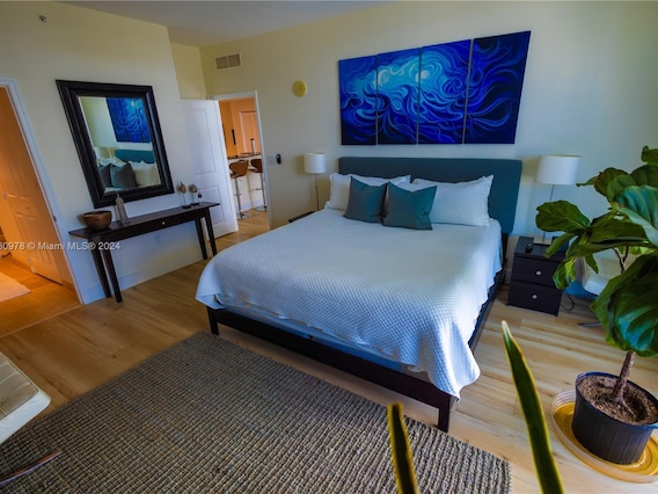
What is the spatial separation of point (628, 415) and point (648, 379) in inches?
32.5

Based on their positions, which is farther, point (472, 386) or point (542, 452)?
point (472, 386)

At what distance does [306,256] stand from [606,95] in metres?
2.64

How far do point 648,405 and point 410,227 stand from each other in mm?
1807

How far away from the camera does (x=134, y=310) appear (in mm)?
3218

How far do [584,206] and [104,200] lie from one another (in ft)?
14.8

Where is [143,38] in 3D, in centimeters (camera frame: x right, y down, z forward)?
(-194, -218, 355)

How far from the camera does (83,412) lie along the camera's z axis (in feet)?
6.68

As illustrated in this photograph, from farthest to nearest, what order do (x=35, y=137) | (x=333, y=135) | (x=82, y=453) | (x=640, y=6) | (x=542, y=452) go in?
(x=333, y=135) > (x=35, y=137) > (x=640, y=6) > (x=82, y=453) > (x=542, y=452)

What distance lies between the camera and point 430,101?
319 cm

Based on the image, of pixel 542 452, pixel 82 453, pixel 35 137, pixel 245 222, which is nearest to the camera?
pixel 542 452

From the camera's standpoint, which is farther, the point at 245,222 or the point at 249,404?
the point at 245,222

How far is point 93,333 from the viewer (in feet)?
9.38

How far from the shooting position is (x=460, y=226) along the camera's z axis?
2.82 metres

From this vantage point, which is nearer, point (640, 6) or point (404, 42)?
point (640, 6)

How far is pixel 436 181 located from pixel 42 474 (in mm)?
3442

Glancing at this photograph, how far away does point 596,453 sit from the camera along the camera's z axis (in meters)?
1.52

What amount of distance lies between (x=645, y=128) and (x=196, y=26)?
14.2 feet

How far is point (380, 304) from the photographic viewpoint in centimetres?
171

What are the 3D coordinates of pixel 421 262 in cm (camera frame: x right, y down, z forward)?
(59, 10, 210)

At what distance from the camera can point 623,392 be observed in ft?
4.98

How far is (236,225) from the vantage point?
5.59m

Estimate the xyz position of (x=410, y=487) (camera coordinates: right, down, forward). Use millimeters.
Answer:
(120, 351, 478)
